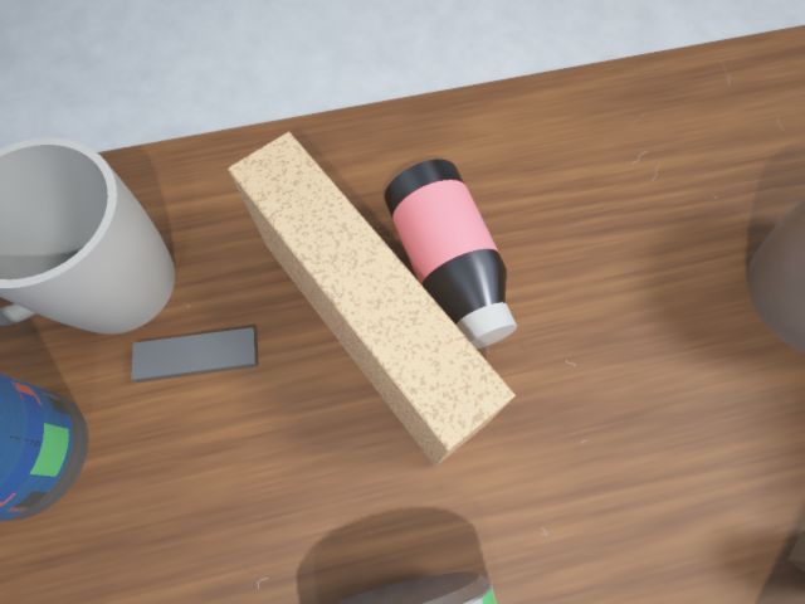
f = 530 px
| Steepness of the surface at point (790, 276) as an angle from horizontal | 86° |
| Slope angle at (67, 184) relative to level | 88° |
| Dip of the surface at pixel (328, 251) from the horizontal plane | 0° |
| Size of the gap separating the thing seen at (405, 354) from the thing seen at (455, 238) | 0.5 inches |
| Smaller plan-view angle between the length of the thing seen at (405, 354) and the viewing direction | 38° |
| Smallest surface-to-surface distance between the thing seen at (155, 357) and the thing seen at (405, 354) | 1.3 inches |
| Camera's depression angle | 69° |
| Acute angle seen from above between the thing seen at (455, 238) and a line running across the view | 69° |
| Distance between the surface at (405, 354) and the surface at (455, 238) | 3.4 inches |
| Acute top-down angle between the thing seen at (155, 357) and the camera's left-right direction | 8° |
